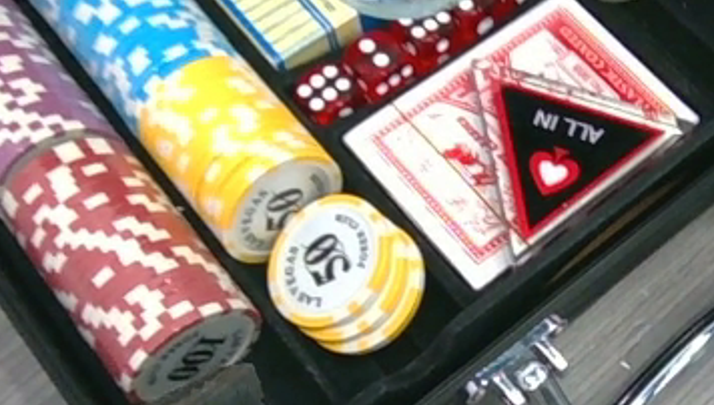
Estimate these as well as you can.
In this image, the depth of the surface at (422, 205) is roughly 0.257 m.
The scene depth at the surface at (281, 265) is 0.258 m.
Seen from the camera, the surface at (436, 401) lies at a depth of 0.218 m.
Relative to the camera, the surface at (105, 325) sits at a depth of 0.233 m.
